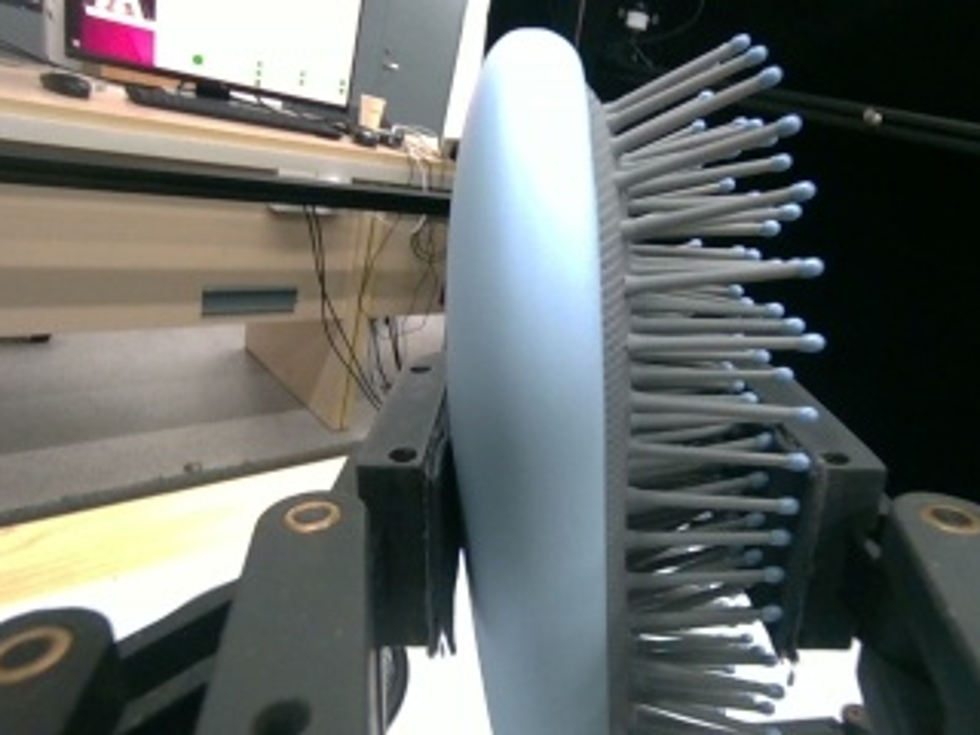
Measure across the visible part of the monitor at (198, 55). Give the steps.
True size ~ 59.6 cm
Edges: (75, 55), (353, 55)
Size in pixels = 353 - 75 = 278 px
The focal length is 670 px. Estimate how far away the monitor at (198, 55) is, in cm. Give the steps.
Distance = focal length * true size / size in pixels = 670 * 59.6 / 278 = 143.6 cm
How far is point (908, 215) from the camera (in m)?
1.020
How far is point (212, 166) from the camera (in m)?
1.043
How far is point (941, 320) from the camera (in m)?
1.011
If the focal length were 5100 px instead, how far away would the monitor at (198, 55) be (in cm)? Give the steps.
Distance = focal length * true size / size in pixels = 5100 * 59.6 / 278 = 1093.4 cm
